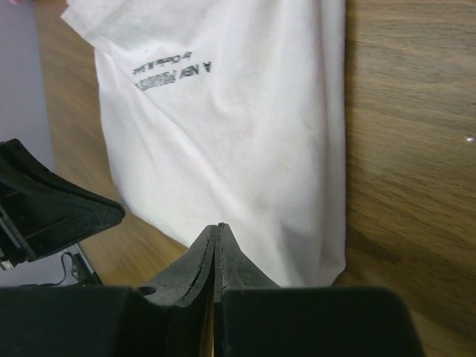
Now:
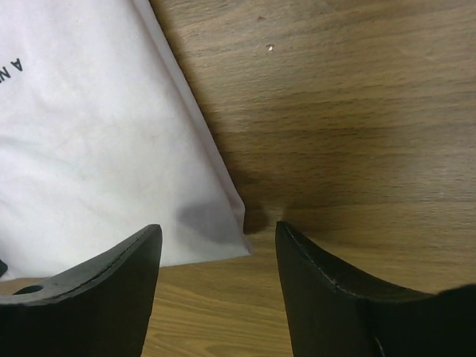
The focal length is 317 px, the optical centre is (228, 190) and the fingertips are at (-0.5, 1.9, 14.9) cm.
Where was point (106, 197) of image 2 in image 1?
[229, 196]
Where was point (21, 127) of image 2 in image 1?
[188, 115]
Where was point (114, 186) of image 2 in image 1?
[238, 192]
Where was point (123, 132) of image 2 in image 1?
[264, 154]
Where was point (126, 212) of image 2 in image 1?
[241, 216]
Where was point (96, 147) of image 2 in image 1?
[238, 155]
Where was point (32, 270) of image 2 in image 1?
[143, 215]
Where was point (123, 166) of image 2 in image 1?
[252, 180]
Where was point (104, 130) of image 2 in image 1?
[250, 145]
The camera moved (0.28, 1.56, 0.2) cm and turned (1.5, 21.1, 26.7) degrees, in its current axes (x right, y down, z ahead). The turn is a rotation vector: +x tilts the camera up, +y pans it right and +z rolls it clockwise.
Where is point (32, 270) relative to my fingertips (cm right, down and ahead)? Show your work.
In image 1: (143, 215)
Lens distortion: too large to triangulate
Depth: about 22.5 cm
Right of the camera: about -14.2 cm
Down from the camera: about 5.8 cm
Offset = (right, down, depth) - fingertips = (-14.2, 5.8, 22.5) - (-0.5, 1.9, 14.9) = (-13.7, 3.9, 7.6) cm
Between the fingers? no
